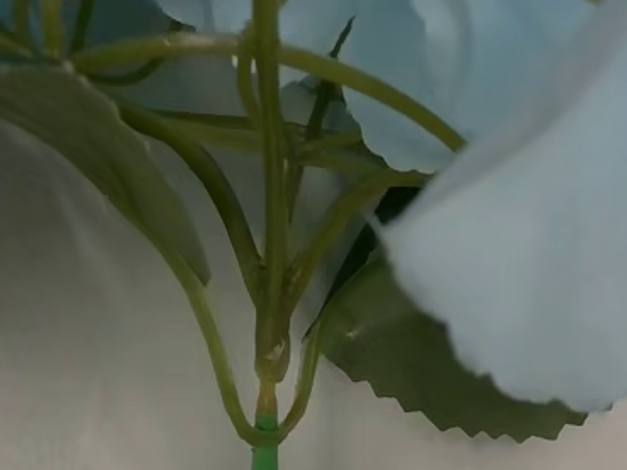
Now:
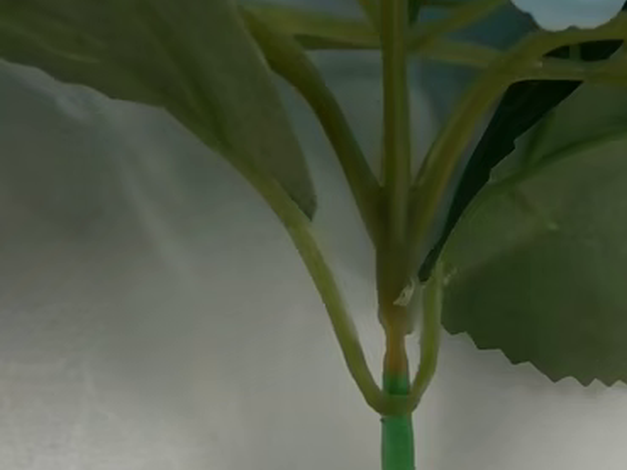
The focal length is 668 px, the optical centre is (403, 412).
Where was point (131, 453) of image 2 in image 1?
[126, 464]
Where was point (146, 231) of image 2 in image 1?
[153, 275]
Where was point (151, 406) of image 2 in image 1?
[147, 424]
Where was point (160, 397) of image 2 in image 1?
[154, 417]
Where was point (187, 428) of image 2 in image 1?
[176, 444]
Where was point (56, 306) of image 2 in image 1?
[71, 335]
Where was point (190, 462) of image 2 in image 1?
out of view
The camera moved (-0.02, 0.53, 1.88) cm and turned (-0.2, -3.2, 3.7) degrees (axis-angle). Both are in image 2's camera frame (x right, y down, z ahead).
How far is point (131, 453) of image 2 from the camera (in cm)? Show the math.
Match in image 1: (126, 464)
Lens distortion: small
With the camera's turn undone = (126, 464) rotated by (0.2, 3.2, -3.7) degrees = (173, 477)
Parallax in x = 173 - 131 = 42 px
Pixels from centre = 173 - 403 = -230 px
Depth = (focal length * move right - pixels from centre * move ahead) / parallax = (668 * (-0.02) - (-230) * 1.88) / 42 = (-13.36 - (-432.4)) / 42 = 419.04 / 42 = 10.0 cm
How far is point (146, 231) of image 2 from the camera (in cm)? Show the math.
Match in image 1: (153, 275)
Lens distortion: small
With the camera's turn undone = (153, 275) rotated by (0.2, 3.2, -3.7) degrees = (186, 290)
Parallax in y = 290 - 231 = 59 px
Pixels from centre = 290 - 412 = -122 px
Depth = (focal length * move down - pixels from centre * move ahead) / parallax = (668 * 0.53 - (-122) * 1.88) / 59 = (354.04 - (-229.36)) / 59 = 583.4 / 59 = 9.9 cm
